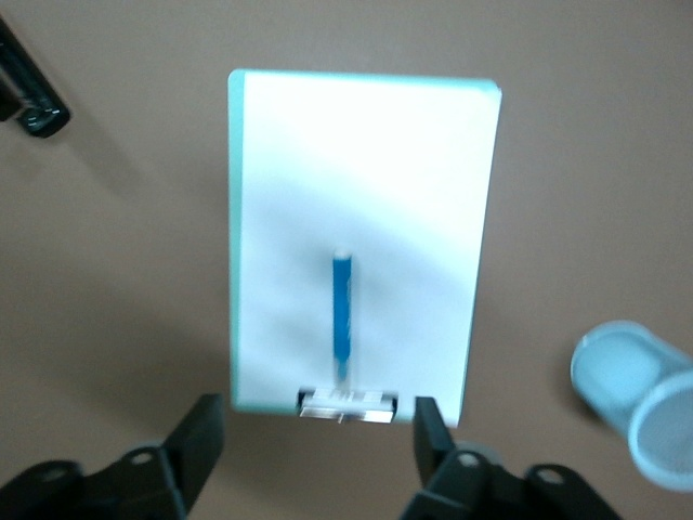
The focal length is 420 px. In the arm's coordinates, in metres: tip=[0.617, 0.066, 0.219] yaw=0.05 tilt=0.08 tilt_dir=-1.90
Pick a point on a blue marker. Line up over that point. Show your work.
Blue marker: pixel (342, 259)
Going straight down, the gripper lands at: (341, 283)
Error right in the image ≈ 0.001 m
Error up in the image ≈ 0.022 m
Image right, in the arm's axes = (cos(yaw), sin(yaw)) = (cos(0.05), sin(0.05)) = (0.999, 0.050)
Image up, in the arm's axes = (-sin(yaw), cos(yaw)) = (-0.050, 0.999)
Move = error right × image right + error up × image up = 0.001 × (0.999, 0.050) + 0.022 × (-0.050, 0.999) = (0.000, 0.022) m
New position = tip + move = (0.617, 0.066) + (0.000, 0.022) = (0.617, 0.088) m
Length of the move = √(0.000² + 0.022²) = 0.022 m
Lined up already (within 0.02 m)? 0.022 ≥ 0.02, so no
